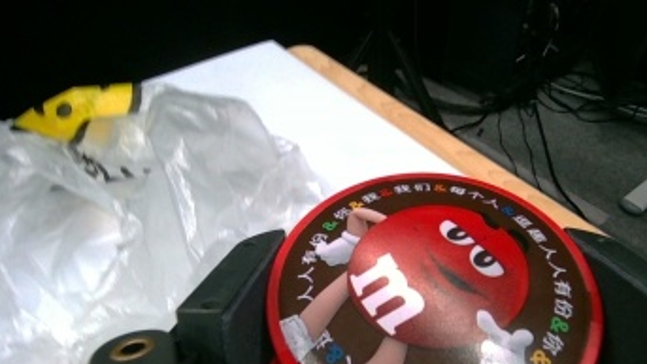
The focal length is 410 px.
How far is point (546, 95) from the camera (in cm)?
170.1
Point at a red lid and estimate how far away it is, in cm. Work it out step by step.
Position in the image: (431, 306)
Endpoints: (268, 312), (600, 312)
Size in pixels = 600 - 268 = 332 px
Real size ≈ 6.1 cm
Depth = focal length × real size / size in pixels = 410 × 6.1 / 332 = 7.5 cm
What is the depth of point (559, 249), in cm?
8.4
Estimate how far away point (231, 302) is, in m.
0.066
